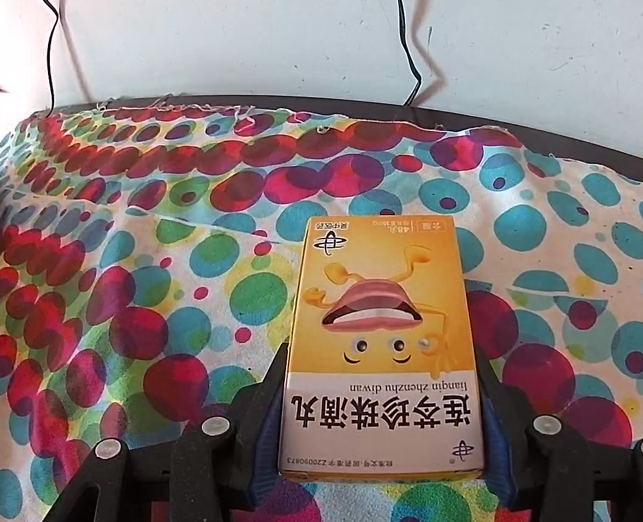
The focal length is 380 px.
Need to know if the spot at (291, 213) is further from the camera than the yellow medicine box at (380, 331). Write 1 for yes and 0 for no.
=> 1
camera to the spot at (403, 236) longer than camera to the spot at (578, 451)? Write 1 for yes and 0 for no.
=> 1
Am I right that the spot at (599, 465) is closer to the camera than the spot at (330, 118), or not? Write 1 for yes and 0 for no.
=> 1
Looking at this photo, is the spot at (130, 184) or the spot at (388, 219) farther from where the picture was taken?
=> The spot at (130, 184)
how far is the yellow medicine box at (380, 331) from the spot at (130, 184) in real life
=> Around 7.9 inches
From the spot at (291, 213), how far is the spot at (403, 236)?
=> Around 3.0 inches
